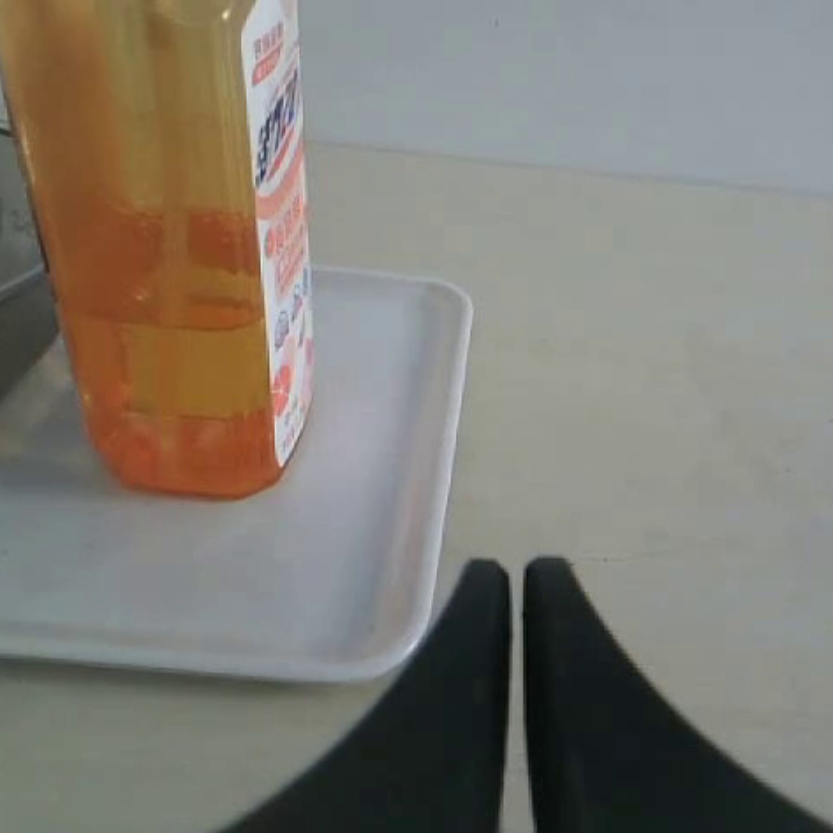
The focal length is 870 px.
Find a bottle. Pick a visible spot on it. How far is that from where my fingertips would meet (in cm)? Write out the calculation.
Where the fingertips would meet: pixel (521, 616), depth ≈ 12.0 cm
Bottle: pixel (154, 110), depth ≈ 25.9 cm
Ahead = object depth - fingertip depth = 25.9 - 12.0 = 13.9 cm
Right of the fingertips ≈ -10.9 cm
Down from the fingertips ≈ -11.4 cm
Total distance = √(ahead² + right² + down²) = √(13.9² + (-10.9)² + (-11.4)²) = 21.0 cm
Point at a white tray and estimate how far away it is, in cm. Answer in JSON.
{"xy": [300, 582], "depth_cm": 32.9}
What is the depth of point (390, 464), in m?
0.385
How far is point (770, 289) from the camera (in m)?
0.551
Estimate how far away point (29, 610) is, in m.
0.308
